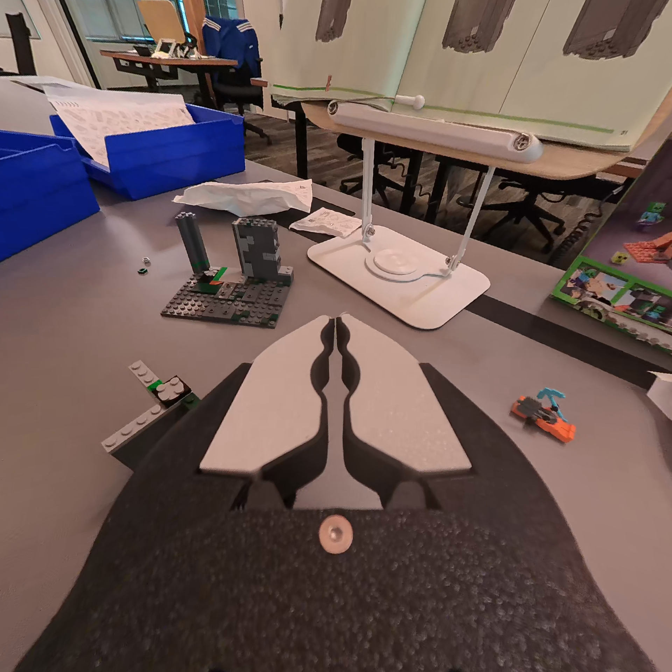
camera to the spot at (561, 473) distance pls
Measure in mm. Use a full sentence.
The camera sees the spot at (561, 473) at a depth of 212 mm.
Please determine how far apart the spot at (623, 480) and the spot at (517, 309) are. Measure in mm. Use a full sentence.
From the spot at (623, 480) to the spot at (517, 309) it is 198 mm.
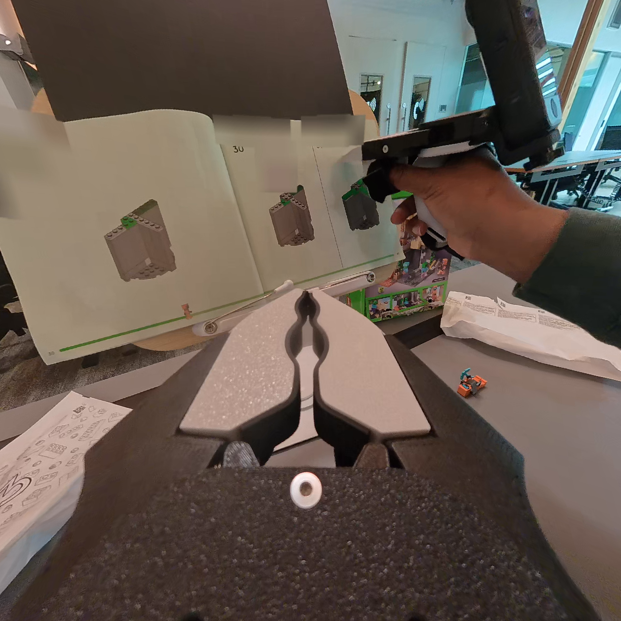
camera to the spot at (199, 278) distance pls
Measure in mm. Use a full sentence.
The camera sees the spot at (199, 278) at a depth of 236 mm.
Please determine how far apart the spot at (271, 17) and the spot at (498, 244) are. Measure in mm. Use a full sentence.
From the spot at (271, 17) to the spot at (498, 244) it is 320 mm.
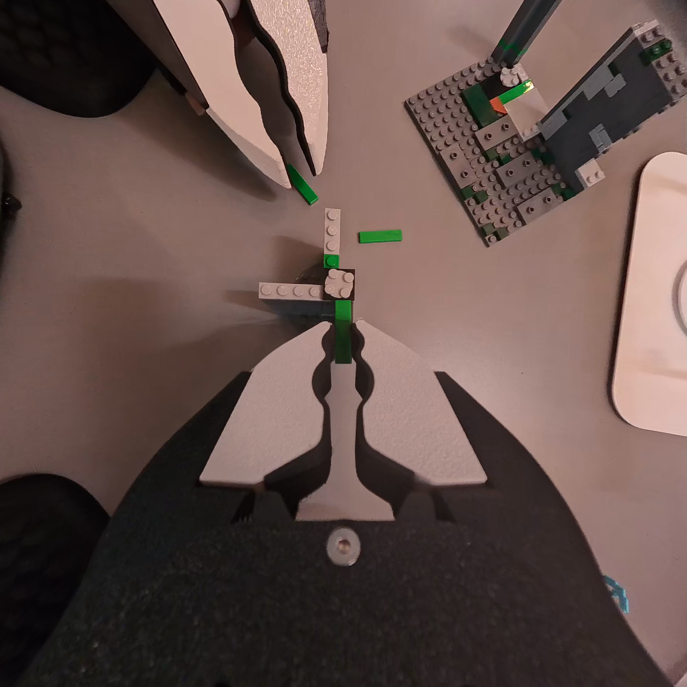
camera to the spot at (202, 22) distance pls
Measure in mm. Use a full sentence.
The camera sees the spot at (202, 22) at a depth of 131 mm.
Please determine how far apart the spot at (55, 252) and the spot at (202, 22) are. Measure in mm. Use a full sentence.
From the spot at (55, 252) to the spot at (202, 22) it is 170 mm.
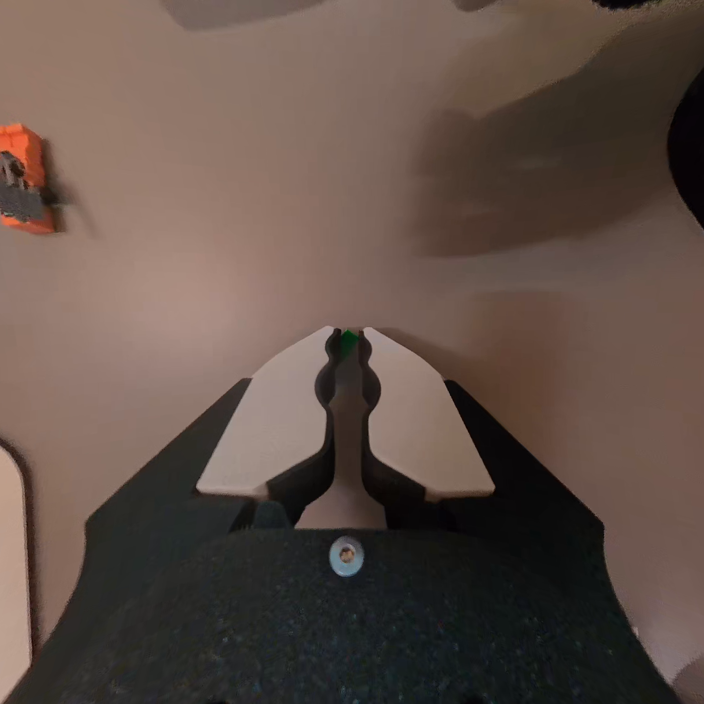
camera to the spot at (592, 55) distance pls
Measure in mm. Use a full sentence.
The camera sees the spot at (592, 55) at a depth of 146 mm.
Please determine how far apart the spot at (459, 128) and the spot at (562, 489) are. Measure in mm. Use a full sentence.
From the spot at (459, 128) to the spot at (562, 489) it is 164 mm.
